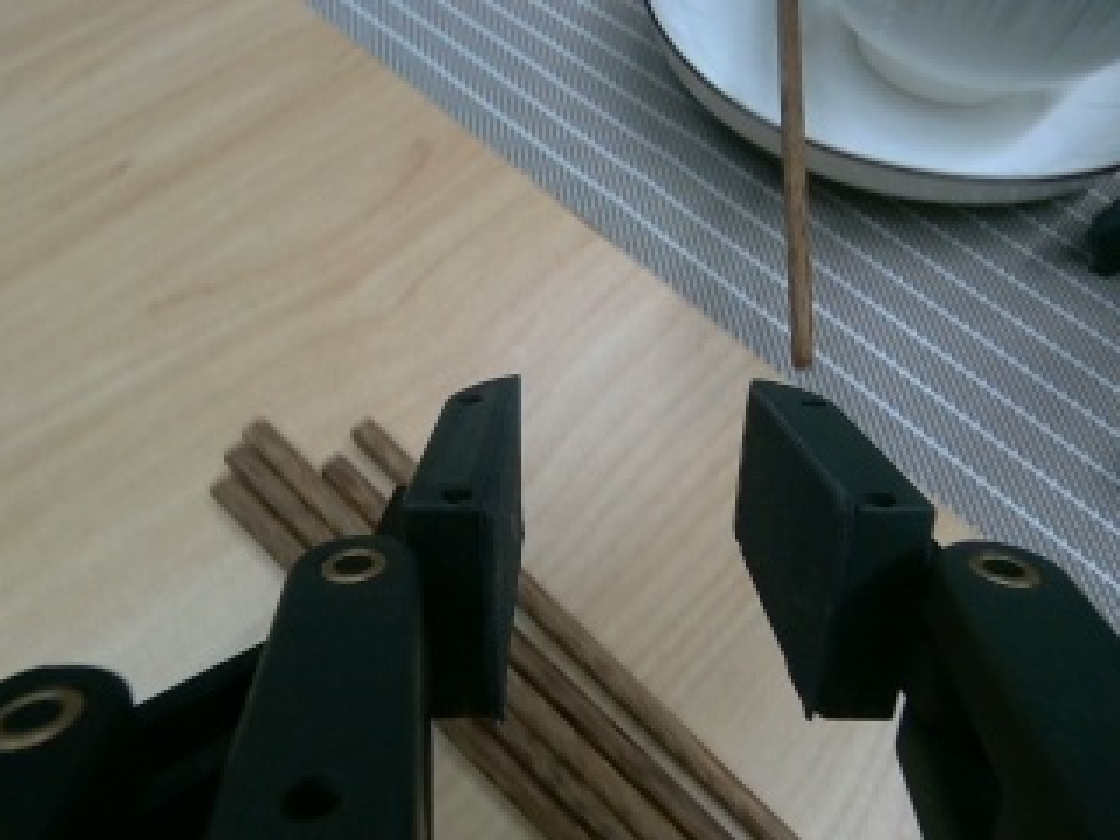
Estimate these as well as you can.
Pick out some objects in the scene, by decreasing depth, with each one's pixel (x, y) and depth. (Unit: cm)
- brown wooden chopstick: [260, 435]; 18.9 cm
- brown wooden chopstick: [246, 463]; 18.6 cm
- brown wooden chopstick: [344, 477]; 18.4 cm
- brown wooden chopstick: [232, 495]; 18.4 cm
- brown wooden chopstick: [526, 705]; 16.1 cm
- brown wooden chopstick: [593, 722]; 16.0 cm
- brown wooden chopstick: [484, 747]; 15.8 cm
- brown wooden chopstick: [540, 747]; 15.8 cm

